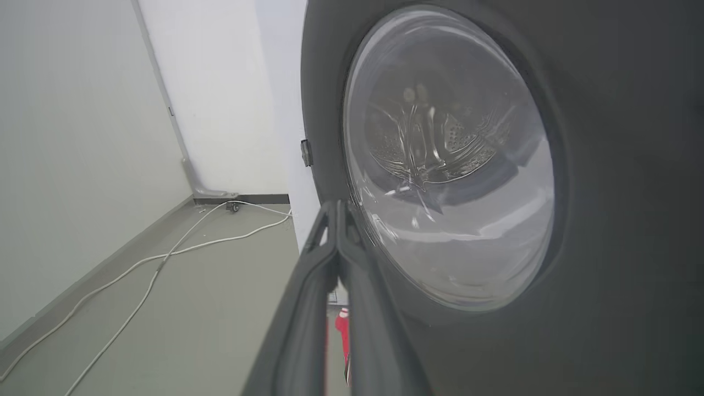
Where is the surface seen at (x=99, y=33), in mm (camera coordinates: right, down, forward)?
(-804, -501, 818)

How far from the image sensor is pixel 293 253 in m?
0.95

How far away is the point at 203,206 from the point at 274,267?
0.65 m

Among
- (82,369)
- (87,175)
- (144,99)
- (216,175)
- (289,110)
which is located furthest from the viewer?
(216,175)

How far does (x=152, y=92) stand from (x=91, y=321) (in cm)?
82.1

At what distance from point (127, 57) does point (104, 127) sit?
0.907ft

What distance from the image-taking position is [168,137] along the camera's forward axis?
3.688 ft

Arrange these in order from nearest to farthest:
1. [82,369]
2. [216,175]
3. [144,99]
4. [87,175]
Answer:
1. [82,369]
2. [87,175]
3. [144,99]
4. [216,175]

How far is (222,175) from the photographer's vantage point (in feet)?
4.12

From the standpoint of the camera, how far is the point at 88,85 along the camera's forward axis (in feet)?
2.60

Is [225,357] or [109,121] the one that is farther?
[109,121]

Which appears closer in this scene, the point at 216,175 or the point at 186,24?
the point at 186,24

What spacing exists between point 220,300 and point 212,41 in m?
0.91

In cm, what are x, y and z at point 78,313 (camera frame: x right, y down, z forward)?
(-81.8, 37.6, 76.6)

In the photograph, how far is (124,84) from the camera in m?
0.92

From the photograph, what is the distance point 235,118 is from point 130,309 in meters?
0.76

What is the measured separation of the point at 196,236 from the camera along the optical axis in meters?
1.10

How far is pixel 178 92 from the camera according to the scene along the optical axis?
3.584 feet

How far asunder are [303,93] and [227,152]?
3.005 feet

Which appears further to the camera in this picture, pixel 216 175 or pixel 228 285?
pixel 216 175

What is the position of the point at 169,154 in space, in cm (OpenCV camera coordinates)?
(-76.9, -15.1, 113.2)

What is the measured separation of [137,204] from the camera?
981 millimetres

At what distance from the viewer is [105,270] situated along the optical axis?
86.3 centimetres
